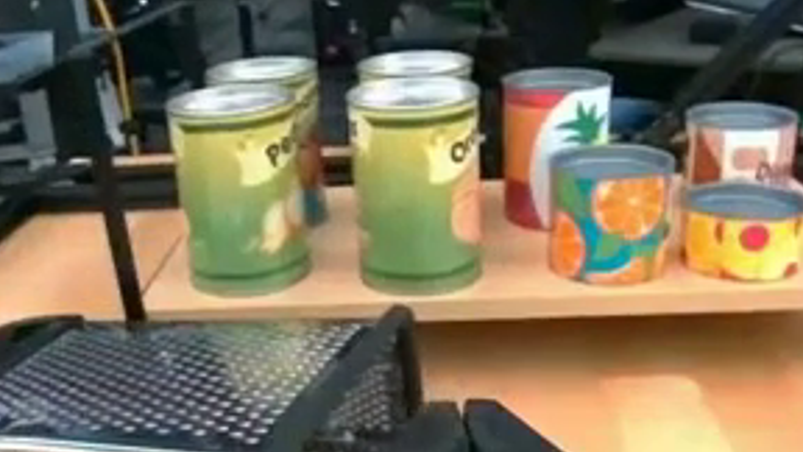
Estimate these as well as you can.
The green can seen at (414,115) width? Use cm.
To fit around the green can seen at (414,115), the fingers should spread 6 cm.
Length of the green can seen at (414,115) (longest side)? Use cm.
At full length, the green can seen at (414,115) measures close to 11 cm.
